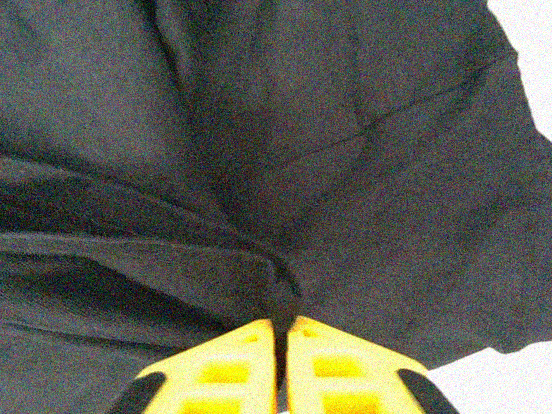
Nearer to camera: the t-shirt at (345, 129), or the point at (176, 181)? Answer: The point at (176, 181)
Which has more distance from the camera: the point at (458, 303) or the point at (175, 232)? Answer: The point at (458, 303)
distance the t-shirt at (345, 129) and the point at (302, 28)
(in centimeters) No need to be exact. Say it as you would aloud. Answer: Four centimetres
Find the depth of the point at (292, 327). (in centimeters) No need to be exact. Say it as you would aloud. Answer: Eight centimetres
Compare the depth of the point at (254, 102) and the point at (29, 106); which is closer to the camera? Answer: The point at (29, 106)
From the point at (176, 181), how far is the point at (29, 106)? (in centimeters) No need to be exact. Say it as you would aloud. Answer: Five centimetres
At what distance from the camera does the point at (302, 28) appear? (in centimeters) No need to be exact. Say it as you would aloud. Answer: Thirteen centimetres
